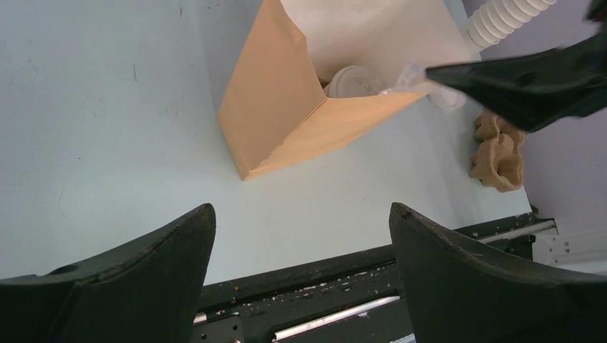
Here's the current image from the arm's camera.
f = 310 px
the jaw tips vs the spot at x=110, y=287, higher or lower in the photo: Higher.
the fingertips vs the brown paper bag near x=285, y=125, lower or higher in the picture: Lower.
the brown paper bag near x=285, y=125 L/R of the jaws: Left.
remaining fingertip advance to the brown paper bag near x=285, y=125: 0.150 metres.
